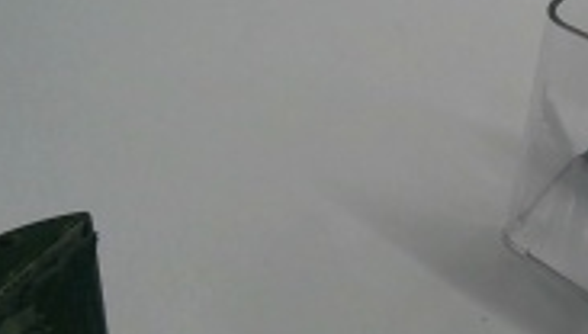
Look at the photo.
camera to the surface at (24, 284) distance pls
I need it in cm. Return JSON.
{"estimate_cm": 7.5}
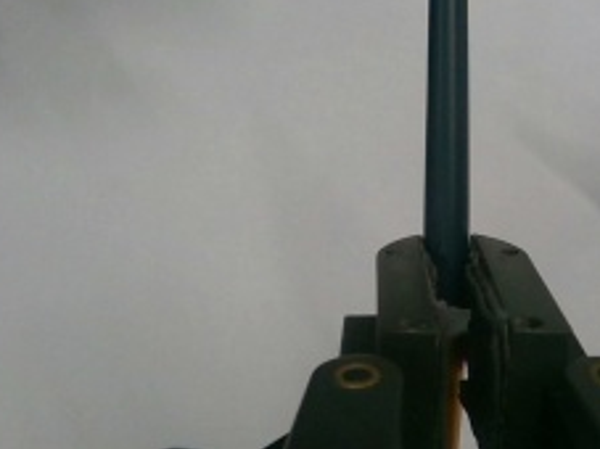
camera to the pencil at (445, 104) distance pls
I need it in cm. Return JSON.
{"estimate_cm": 10.3}
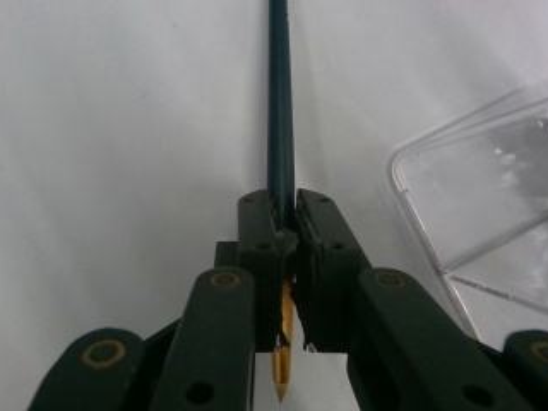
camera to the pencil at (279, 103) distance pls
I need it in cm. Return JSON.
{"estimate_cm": 12.2}
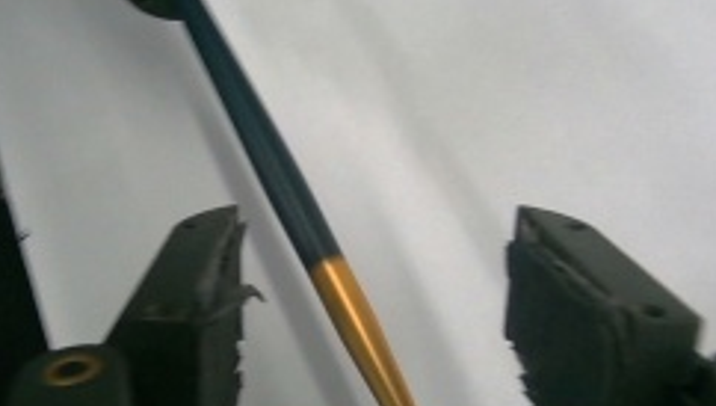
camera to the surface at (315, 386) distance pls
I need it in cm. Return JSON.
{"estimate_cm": 17.8}
